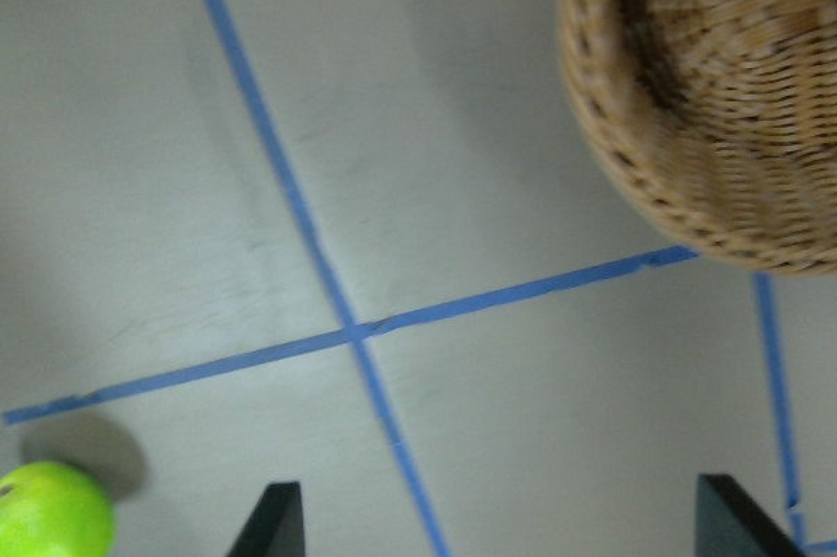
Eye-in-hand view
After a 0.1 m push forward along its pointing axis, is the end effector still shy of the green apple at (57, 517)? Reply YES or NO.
YES
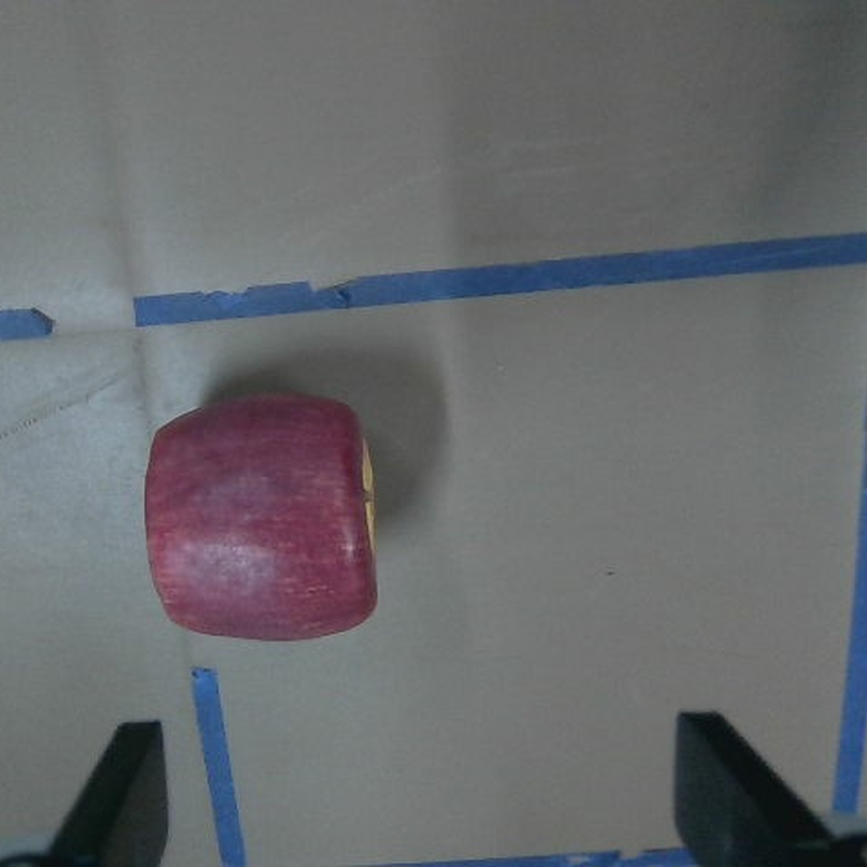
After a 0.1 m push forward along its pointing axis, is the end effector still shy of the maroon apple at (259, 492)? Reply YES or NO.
NO
